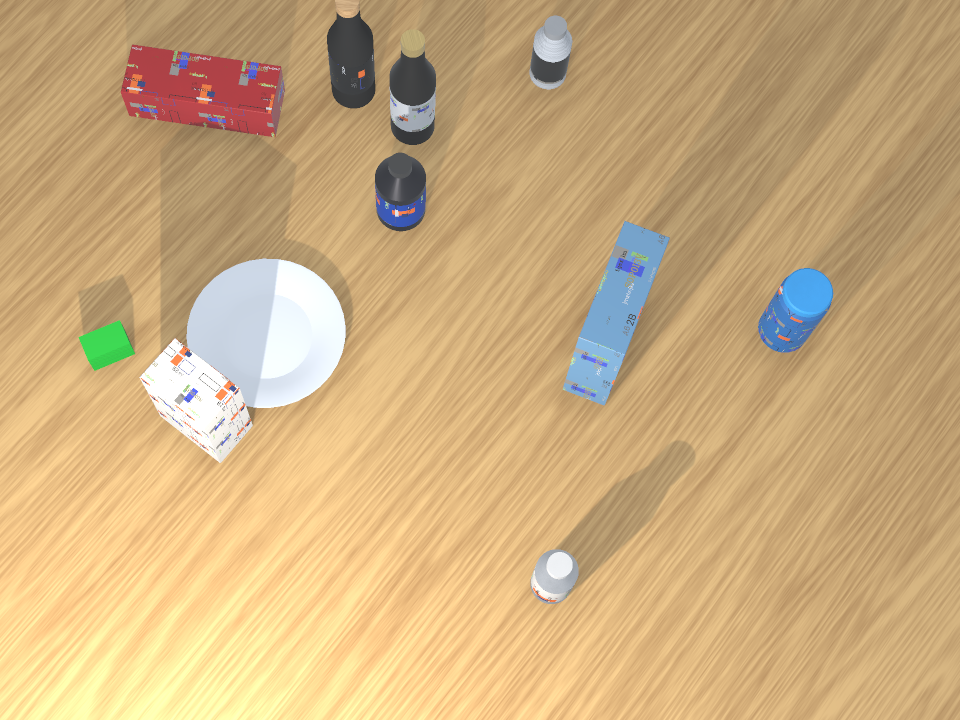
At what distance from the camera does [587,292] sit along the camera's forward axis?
2.09 meters

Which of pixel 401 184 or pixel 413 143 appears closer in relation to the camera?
pixel 401 184

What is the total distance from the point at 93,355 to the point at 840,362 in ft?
3.17

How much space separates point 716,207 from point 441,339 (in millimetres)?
419

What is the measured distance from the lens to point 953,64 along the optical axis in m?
2.22

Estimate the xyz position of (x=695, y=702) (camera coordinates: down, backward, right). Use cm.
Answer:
(41.9, -192.9, 26.4)

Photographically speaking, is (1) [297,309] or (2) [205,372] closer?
(2) [205,372]

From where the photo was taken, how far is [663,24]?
2.22 m

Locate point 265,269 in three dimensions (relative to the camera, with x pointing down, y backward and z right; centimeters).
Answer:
(-11.9, -206.6, -28.1)

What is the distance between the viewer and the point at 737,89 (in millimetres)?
2195

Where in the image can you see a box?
[615, 312]

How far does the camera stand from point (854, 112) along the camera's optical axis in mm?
2192

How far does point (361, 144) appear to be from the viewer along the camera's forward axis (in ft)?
7.04

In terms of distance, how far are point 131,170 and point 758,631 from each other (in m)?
1.02

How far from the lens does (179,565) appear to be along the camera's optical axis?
6.416 ft

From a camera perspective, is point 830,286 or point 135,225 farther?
point 135,225

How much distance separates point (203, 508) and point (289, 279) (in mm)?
320

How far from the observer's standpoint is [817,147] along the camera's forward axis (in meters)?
2.17
